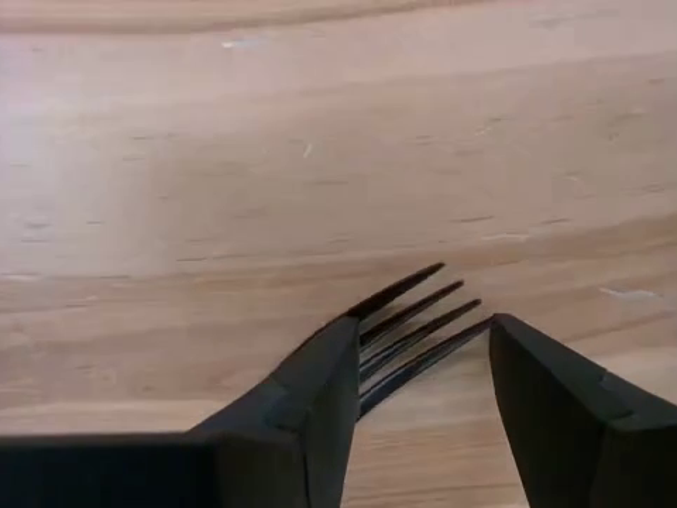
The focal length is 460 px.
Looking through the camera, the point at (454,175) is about 10.0 centimeters away.
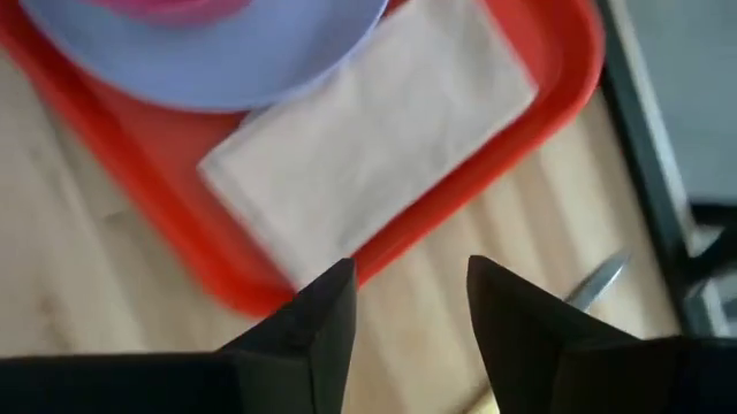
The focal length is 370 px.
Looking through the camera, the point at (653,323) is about 33.0 centimeters away.
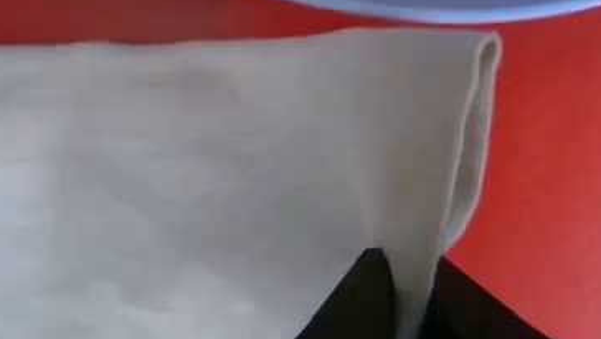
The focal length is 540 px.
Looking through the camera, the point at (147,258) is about 13.6 centimeters away.
